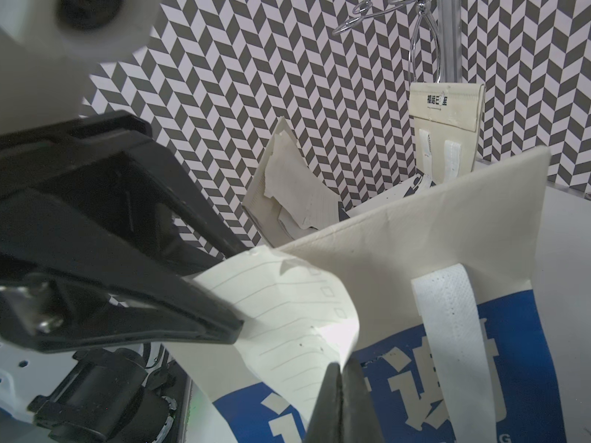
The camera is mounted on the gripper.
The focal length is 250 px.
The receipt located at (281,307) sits 0.10 metres from the camera.
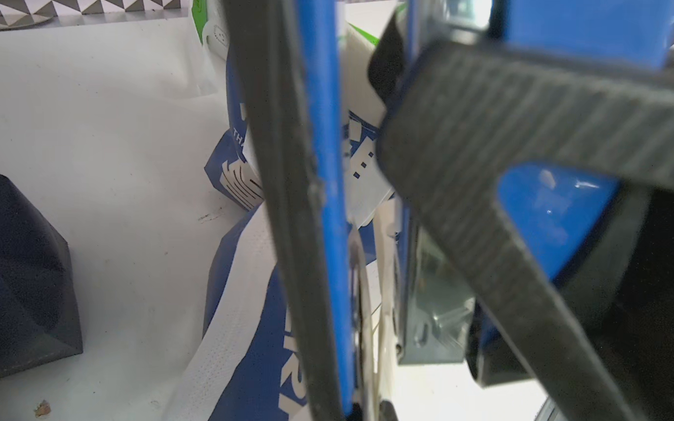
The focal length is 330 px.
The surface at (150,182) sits 0.38 metres from the camera.
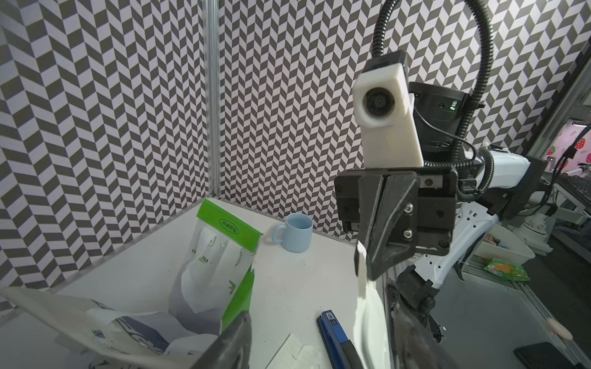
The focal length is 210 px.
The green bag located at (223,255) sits 0.33 metres from the camera.
